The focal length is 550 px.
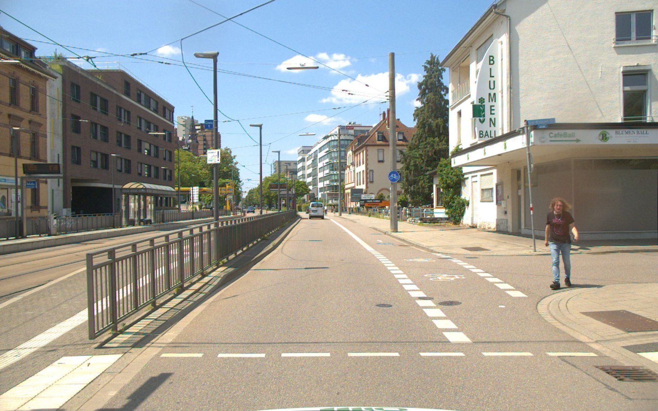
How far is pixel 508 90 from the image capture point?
83.0 ft

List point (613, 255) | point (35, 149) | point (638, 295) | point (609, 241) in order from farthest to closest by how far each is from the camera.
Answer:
point (35, 149) > point (609, 241) > point (613, 255) > point (638, 295)

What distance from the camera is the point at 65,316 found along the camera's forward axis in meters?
7.43

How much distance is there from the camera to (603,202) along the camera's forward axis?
19.1 metres

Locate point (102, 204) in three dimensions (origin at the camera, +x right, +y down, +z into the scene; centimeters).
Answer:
(-2692, 30, 6433)

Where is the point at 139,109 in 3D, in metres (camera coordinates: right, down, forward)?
(-25.78, -11.74, 73.21)

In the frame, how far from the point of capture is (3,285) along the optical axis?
38.4 feet

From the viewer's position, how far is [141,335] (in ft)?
20.7

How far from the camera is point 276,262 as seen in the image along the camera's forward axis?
14697mm

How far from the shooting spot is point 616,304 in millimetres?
8135

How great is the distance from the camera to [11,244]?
20182mm

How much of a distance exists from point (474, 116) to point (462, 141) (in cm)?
722

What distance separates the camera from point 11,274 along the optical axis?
45.4 ft

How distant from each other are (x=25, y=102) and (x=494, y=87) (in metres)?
37.5

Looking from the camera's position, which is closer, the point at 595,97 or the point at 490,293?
the point at 490,293

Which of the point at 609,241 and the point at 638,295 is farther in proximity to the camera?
the point at 609,241

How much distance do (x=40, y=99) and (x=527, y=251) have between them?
145 ft

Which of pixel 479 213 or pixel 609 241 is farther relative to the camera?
pixel 479 213

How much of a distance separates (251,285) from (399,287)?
2.73 meters

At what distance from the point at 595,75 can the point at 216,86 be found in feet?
61.6

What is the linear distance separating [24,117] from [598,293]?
46534 mm

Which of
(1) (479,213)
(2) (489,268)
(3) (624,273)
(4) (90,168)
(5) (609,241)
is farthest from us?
(4) (90,168)

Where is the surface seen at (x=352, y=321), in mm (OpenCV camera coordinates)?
(231, 1480, 7207)
